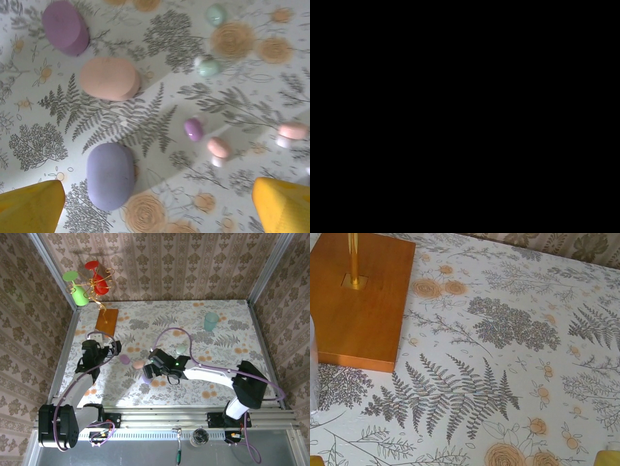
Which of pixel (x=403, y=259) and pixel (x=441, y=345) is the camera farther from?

pixel (x=403, y=259)

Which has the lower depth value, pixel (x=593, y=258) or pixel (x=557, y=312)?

pixel (x=557, y=312)

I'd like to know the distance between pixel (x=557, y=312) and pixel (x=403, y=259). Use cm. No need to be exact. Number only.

23

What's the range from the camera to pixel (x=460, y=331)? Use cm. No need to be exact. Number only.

33

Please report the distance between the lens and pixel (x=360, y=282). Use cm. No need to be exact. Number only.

31

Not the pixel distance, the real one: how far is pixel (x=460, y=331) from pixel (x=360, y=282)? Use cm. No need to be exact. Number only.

13

